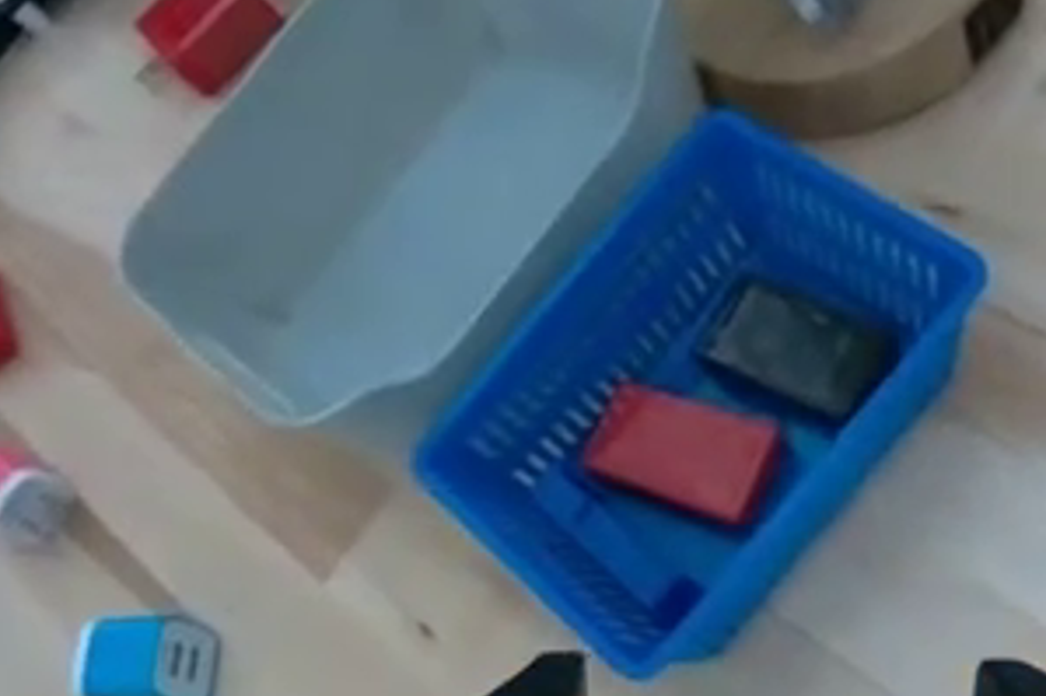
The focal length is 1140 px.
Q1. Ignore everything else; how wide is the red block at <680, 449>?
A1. Probably around 34 mm.

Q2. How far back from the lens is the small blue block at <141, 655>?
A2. It's 407 mm away.

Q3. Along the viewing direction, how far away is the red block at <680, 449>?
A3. The camera is 370 mm from the red block at <680, 449>.

